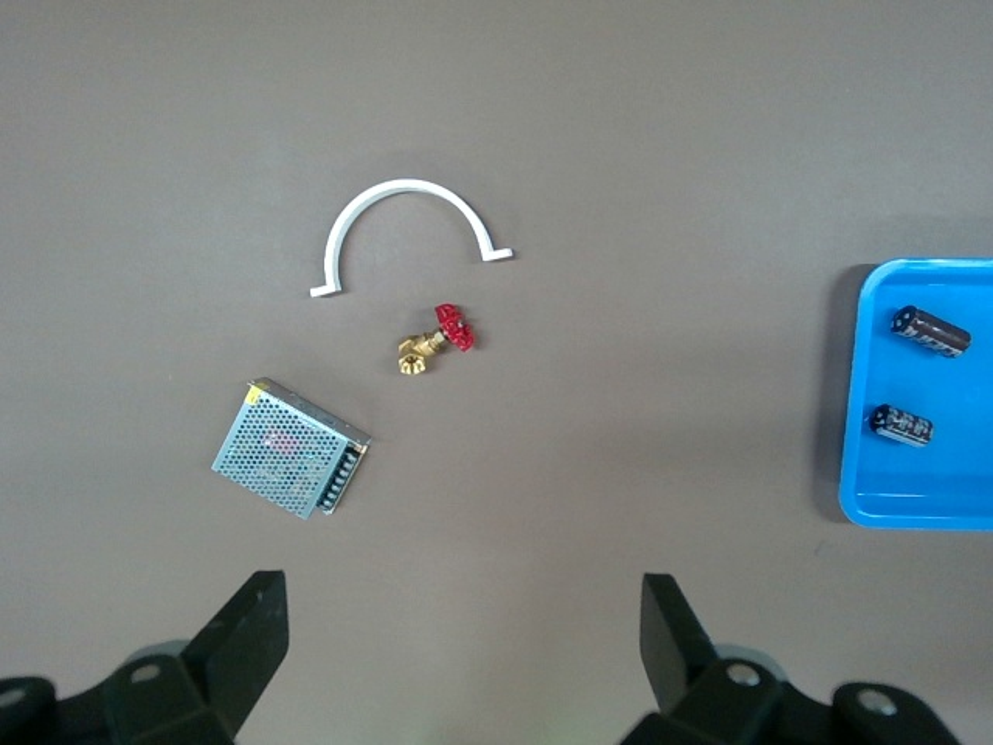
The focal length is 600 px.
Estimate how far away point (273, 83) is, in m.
0.58
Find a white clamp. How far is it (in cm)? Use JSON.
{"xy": [384, 190], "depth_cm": 57.4}
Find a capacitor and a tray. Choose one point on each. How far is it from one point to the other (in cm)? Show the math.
Capacitor: pixel (891, 422), depth ≈ 57.9 cm
Tray: pixel (933, 488), depth ≈ 61.5 cm
Gap across the image ≈ 9.7 cm
Depth gap = 61.5 − 57.9 = 3.6 cm
Straight-line distance = √(gap across the image² + depth gap²) = √(9.7² + 3.6²) = 10.3 cm
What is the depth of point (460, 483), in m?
0.64
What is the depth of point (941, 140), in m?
0.56
